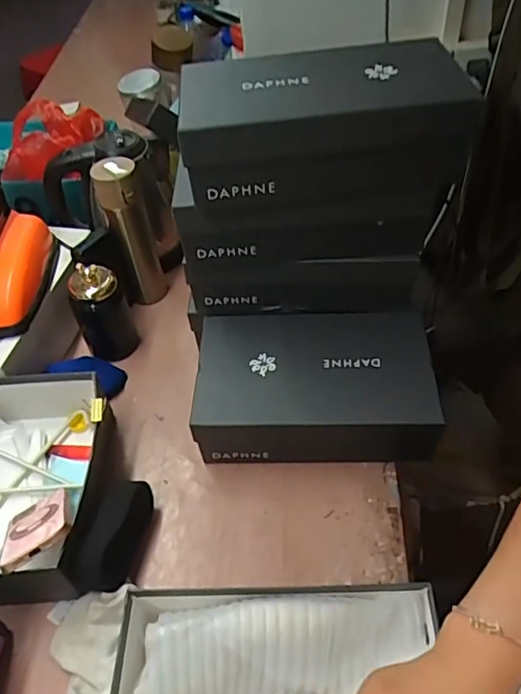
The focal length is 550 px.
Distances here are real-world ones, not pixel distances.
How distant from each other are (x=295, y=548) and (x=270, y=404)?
170mm

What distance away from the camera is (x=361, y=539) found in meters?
0.644

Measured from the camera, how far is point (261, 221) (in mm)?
634

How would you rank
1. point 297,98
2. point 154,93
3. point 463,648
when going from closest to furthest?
point 463,648
point 297,98
point 154,93

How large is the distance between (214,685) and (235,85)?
600 mm

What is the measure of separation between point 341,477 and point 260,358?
0.184 metres

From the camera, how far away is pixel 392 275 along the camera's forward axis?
70.4cm

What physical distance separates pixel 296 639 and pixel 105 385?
1.438 feet

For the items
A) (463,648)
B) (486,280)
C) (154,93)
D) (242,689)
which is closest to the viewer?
(463,648)

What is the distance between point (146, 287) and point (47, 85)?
4.198 ft

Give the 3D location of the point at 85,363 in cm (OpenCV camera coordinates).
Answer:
(-25.3, 2.4, 79.9)

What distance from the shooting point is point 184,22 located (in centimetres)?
109.3

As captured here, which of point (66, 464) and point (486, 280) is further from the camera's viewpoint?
point (486, 280)

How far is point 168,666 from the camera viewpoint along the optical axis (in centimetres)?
50.1

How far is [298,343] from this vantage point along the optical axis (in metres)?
0.724

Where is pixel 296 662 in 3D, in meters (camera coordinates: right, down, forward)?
(0.035, 0.303, 0.531)

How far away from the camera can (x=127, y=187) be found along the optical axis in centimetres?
77.7

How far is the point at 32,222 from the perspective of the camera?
2.663ft

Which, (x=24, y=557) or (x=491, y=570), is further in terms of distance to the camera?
(x=24, y=557)

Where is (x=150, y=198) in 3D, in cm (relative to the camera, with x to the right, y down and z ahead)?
(-17.9, -24.1, 89.6)

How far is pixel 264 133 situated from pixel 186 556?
476 millimetres

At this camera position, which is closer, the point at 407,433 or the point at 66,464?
the point at 407,433

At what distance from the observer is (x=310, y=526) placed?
0.665 m
